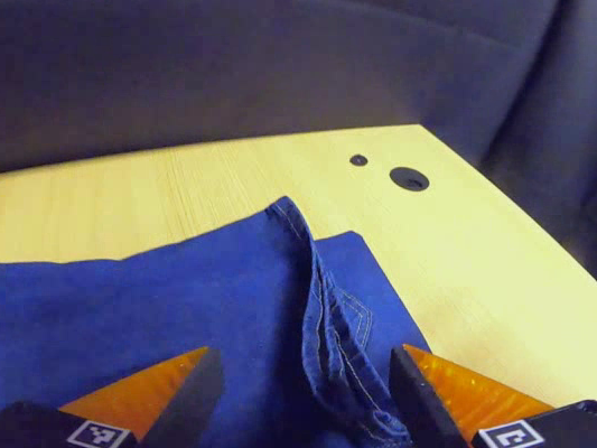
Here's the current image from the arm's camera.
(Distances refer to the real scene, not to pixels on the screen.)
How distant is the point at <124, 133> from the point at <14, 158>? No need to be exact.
0.13 metres
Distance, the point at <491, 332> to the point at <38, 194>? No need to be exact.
0.46 metres
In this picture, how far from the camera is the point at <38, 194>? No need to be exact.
0.29 metres
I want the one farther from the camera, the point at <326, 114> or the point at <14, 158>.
The point at <326, 114>
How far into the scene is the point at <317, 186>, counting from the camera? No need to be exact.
0.38 metres
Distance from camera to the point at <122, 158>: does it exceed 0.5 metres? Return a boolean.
False
